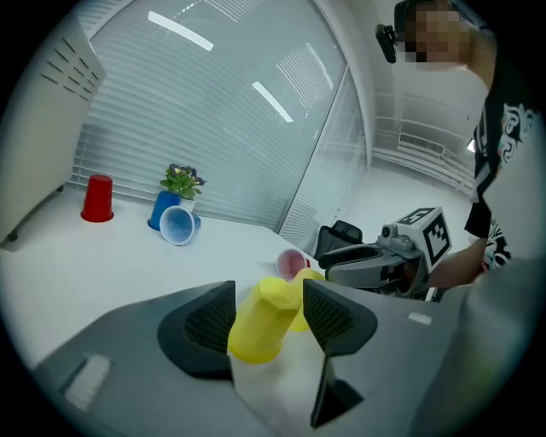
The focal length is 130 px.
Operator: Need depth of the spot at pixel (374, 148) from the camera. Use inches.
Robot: 79.3 inches.
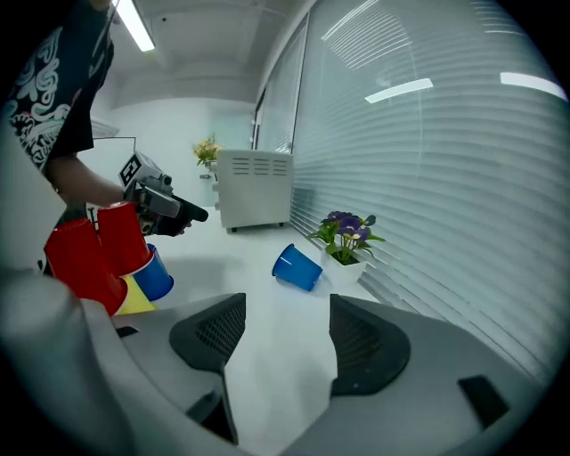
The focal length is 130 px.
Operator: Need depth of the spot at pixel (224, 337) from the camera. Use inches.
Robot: 2.5 inches.
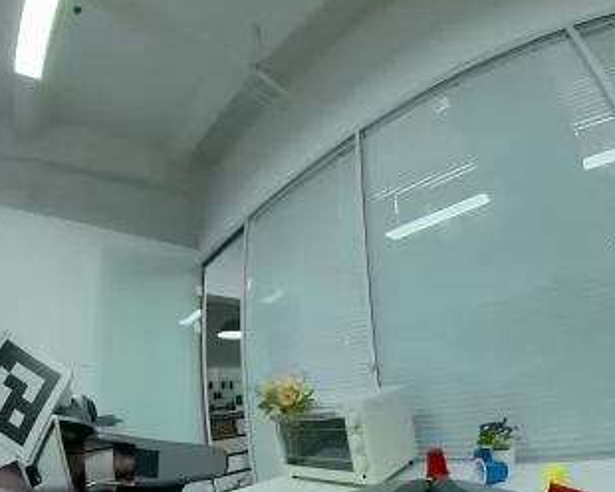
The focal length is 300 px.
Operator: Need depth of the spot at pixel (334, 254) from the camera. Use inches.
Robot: 58.6 inches.
